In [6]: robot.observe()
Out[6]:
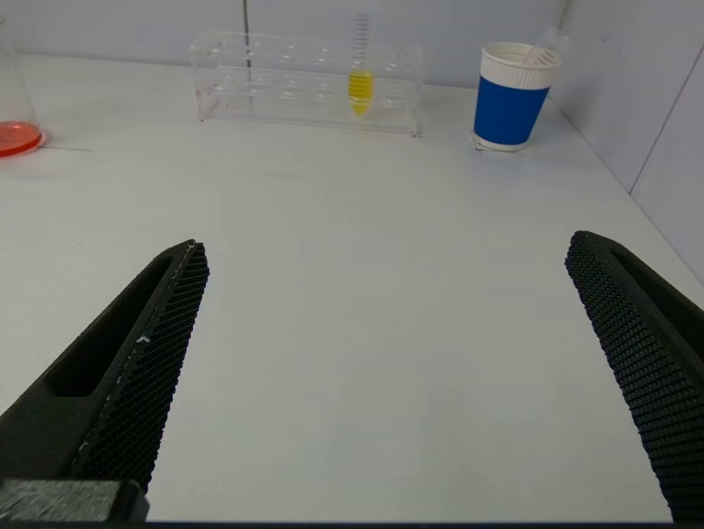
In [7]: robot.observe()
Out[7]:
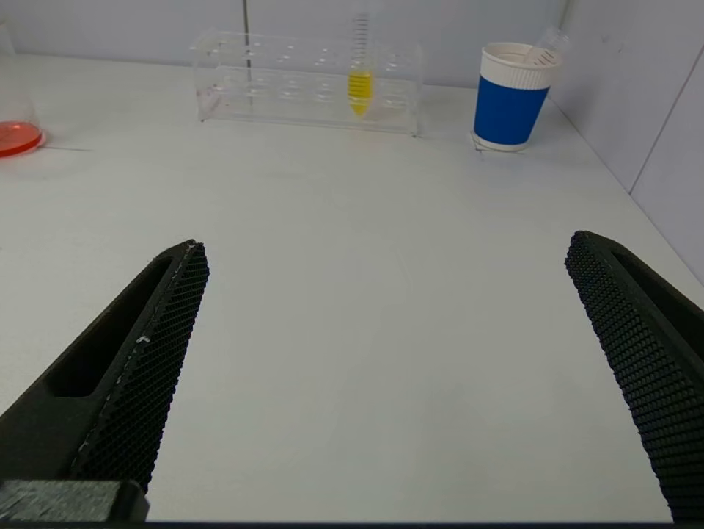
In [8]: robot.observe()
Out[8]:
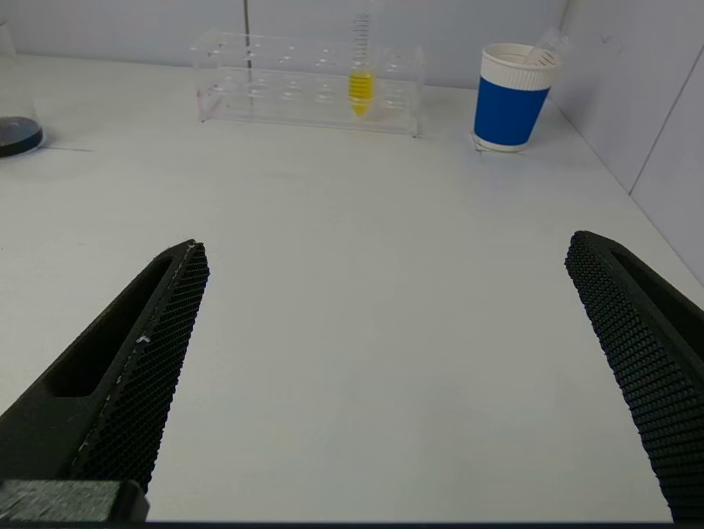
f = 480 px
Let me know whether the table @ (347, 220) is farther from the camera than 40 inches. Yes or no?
no
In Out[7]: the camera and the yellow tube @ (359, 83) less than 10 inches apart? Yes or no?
no
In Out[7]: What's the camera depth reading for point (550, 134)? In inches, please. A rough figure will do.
about 22 inches
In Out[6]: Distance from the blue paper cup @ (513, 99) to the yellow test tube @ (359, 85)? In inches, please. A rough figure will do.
about 6 inches
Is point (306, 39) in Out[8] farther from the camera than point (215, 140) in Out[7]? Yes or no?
yes
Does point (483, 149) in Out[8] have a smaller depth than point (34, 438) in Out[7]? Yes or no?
no
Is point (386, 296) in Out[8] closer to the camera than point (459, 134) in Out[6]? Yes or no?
yes
